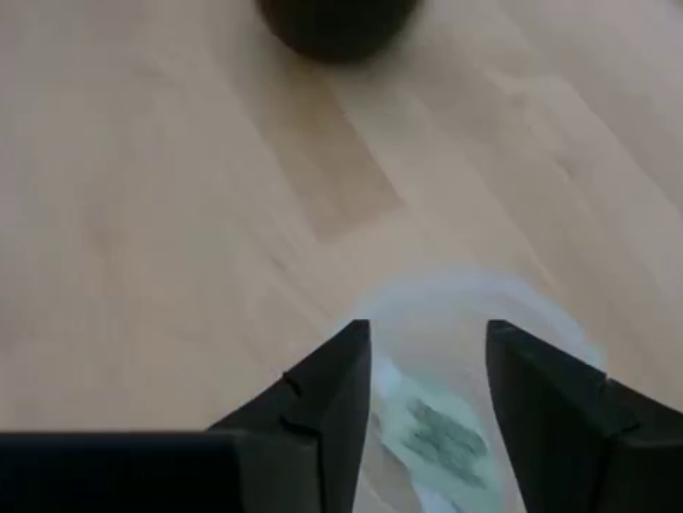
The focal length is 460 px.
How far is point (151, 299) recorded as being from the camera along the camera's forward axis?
211 millimetres

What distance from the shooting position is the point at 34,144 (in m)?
0.241

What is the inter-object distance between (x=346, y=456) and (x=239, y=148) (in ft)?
0.658

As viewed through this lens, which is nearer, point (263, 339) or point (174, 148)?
point (263, 339)

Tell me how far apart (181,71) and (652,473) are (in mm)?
283

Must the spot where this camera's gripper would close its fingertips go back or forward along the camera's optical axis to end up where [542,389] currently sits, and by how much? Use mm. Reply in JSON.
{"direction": "back", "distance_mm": 38}

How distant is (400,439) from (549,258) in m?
0.119

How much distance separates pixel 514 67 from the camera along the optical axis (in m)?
0.282

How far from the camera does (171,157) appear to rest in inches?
9.53

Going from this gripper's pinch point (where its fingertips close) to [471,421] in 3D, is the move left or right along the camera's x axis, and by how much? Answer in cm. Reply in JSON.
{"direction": "right", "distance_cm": 3.5}

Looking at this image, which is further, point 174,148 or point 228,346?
point 174,148

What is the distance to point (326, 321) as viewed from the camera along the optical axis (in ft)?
0.690

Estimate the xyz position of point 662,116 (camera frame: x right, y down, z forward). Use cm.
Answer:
(20.3, -8.9, 27.2)

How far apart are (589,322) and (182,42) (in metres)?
0.273

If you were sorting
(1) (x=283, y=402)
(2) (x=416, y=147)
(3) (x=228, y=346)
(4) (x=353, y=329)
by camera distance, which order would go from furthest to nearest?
(2) (x=416, y=147) → (3) (x=228, y=346) → (4) (x=353, y=329) → (1) (x=283, y=402)

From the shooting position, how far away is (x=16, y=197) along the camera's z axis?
0.229 m

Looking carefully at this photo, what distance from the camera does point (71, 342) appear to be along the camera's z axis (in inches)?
7.96

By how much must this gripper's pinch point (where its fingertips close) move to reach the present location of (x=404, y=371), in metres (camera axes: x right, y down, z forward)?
(0.008, 0.032, 0.095)

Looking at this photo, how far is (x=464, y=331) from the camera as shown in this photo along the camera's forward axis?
0.691ft

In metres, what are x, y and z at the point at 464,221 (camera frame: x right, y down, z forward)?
(0.064, -0.018, 0.234)

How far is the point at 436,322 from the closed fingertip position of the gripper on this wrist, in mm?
108

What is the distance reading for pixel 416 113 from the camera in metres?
0.262

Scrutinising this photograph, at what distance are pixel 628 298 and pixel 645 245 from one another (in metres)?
0.035

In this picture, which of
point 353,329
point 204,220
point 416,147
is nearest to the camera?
point 353,329

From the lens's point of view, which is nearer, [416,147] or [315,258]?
[315,258]

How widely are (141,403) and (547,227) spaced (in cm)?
20.9

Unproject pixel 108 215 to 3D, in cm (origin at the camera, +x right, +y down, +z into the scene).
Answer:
(-11.0, -1.9, 22.7)
